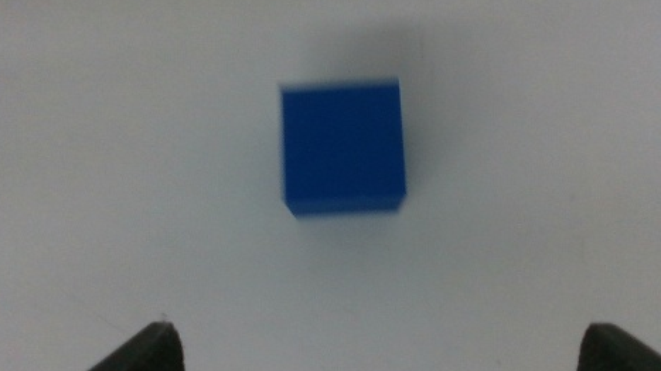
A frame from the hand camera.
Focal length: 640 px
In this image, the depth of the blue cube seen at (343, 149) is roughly 24.6 centimeters.
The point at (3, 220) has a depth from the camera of 30.2 centimeters.
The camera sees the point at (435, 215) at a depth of 29.8 centimeters.
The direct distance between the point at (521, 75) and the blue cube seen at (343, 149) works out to 11.2 centimeters.
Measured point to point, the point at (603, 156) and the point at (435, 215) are 8.5 centimeters apart.
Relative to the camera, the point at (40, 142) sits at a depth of 30.8 centimeters.
